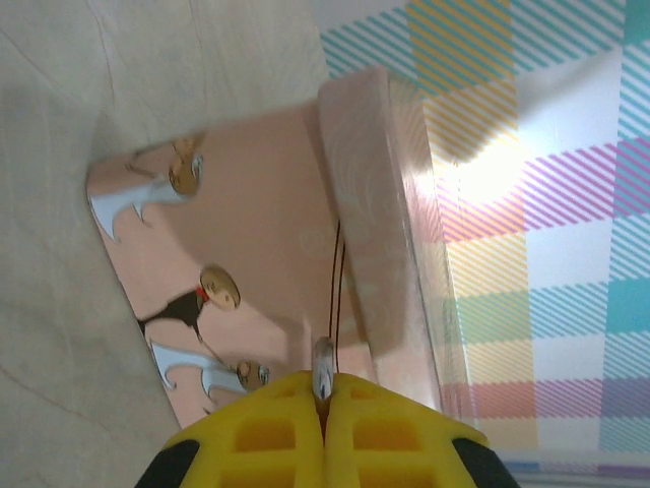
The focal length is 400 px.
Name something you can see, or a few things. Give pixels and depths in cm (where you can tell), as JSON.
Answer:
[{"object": "tin", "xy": [254, 234]}, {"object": "key", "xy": [323, 364], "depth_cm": 8.3}]

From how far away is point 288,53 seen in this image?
0.927 ft

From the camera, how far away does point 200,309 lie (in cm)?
11.1

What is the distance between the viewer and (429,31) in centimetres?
36.8

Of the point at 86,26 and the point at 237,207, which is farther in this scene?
the point at 86,26

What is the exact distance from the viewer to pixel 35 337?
0.092 metres

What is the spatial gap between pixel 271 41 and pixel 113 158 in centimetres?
17.9

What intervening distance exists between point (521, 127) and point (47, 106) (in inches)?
16.26

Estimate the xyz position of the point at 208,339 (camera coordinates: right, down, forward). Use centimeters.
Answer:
(-3.1, 2.7, 11.3)

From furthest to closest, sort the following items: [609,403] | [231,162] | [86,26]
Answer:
[609,403], [86,26], [231,162]

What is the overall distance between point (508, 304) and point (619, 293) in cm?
12.5

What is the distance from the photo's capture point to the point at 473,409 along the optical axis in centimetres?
64.3

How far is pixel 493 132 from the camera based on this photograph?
1.336 ft

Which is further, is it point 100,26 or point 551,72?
point 551,72

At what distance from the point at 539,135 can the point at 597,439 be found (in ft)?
1.722

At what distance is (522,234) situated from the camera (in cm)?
46.2

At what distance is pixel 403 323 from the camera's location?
0.095 meters

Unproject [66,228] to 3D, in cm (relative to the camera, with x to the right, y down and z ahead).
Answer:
(-6.6, -0.4, 10.3)
